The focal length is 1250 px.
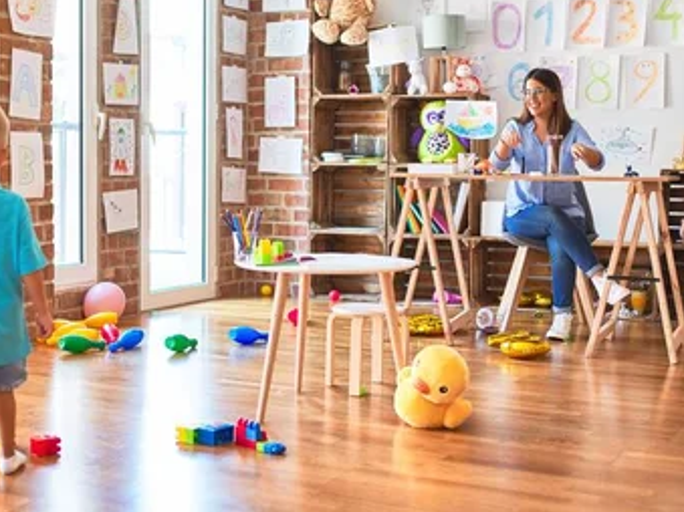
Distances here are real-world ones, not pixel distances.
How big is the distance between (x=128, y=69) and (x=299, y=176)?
4.64ft

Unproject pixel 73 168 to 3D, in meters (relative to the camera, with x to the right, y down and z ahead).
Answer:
(-1.33, -0.44, 6.12)

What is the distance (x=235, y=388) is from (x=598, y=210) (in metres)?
3.26

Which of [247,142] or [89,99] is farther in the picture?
[247,142]

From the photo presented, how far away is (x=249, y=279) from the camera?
7568 millimetres

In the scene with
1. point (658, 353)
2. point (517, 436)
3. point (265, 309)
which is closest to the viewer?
point (517, 436)

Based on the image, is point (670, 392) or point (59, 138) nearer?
point (670, 392)

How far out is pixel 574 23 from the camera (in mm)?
6940

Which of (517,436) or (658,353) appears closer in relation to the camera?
(517,436)

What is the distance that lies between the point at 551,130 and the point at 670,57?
4.78 ft

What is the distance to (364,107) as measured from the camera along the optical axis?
7.51 m

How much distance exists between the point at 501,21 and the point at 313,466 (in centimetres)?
436

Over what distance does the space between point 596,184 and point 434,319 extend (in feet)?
5.30

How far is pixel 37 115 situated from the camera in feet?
18.0

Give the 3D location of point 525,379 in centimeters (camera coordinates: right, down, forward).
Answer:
(67, 46, 464)

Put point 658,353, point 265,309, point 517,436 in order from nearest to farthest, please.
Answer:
point 517,436 < point 658,353 < point 265,309

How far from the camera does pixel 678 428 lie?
3.87 metres

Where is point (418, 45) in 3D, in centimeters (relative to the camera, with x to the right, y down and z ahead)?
(44, -121, 721)

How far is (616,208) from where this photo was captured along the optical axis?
272 inches

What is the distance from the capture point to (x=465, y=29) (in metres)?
7.08

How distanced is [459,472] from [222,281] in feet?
14.0

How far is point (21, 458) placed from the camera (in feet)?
10.4

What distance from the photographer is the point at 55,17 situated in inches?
223
